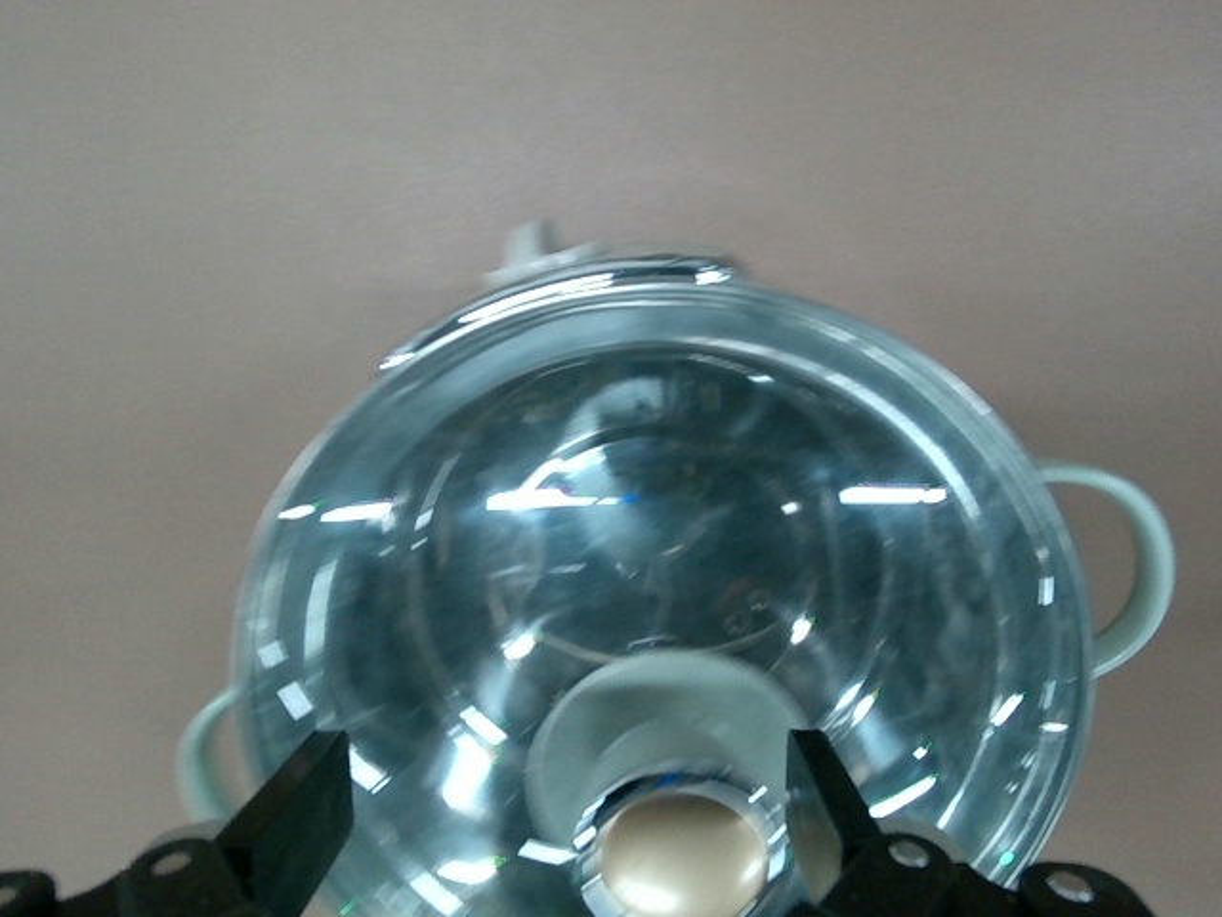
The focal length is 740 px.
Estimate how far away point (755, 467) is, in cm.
24.6
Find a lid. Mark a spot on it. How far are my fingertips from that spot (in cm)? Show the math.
Where the fingertips would meet: at (570, 746), depth ~ 16.4 cm
Lid: at (655, 516), depth ~ 25.5 cm
Ahead = object depth - fingertip depth = 25.5 - 16.4 = 9.1 cm
Right of the fingertips ~ 2.4 cm
Down from the fingertips ~ -4.5 cm
Distance = sqrt(ahead**2 + right**2 + down**2) = sqrt(9.1**2 + 2.4**2 + (-4.5)**2) = 10.4 cm
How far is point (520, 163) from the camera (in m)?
0.299
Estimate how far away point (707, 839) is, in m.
0.157
